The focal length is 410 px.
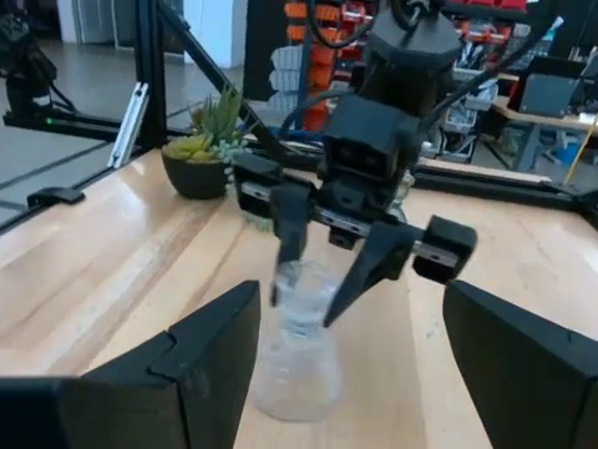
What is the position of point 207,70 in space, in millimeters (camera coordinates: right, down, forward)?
(-144, -243, 642)

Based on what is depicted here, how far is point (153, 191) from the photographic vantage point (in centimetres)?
56.1

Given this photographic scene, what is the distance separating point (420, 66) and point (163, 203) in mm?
377

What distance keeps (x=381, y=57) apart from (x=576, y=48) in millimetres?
4712

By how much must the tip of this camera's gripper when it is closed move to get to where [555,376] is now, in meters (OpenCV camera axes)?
(0.027, 0.005, -0.046)

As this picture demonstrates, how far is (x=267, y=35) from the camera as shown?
152.15 inches

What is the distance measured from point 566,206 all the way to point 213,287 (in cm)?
58.3

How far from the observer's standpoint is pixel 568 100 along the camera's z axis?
6.503 ft

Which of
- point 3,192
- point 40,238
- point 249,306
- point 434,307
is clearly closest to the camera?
point 249,306

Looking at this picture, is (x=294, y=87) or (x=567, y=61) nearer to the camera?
(x=567, y=61)

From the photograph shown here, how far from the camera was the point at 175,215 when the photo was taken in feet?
1.66

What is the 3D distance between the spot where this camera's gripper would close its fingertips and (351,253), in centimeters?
35.3

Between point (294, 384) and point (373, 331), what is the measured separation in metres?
0.09

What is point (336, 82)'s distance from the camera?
252.7 centimetres

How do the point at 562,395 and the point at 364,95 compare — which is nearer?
the point at 562,395

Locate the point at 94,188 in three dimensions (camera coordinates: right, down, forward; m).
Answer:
(-0.276, -0.048, 0.550)

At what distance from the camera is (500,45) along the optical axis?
2.00m

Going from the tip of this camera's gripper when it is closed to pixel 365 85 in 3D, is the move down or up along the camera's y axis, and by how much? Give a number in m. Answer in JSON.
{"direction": "up", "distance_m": 0.120}

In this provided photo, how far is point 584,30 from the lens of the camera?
376.4 centimetres

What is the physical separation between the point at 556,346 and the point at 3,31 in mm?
850

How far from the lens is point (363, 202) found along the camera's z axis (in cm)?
28.9

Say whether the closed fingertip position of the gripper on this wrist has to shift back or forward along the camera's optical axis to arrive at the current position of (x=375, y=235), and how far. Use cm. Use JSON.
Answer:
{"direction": "forward", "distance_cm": 15.7}

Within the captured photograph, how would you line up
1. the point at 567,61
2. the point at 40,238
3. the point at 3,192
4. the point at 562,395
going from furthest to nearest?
the point at 3,192
the point at 567,61
the point at 40,238
the point at 562,395

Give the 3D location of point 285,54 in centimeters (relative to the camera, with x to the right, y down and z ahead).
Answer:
(-8.2, -109.6, 260.8)

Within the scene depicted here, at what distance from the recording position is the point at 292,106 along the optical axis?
2.75 meters

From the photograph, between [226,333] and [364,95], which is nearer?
[226,333]

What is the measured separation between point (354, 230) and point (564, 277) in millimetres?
318
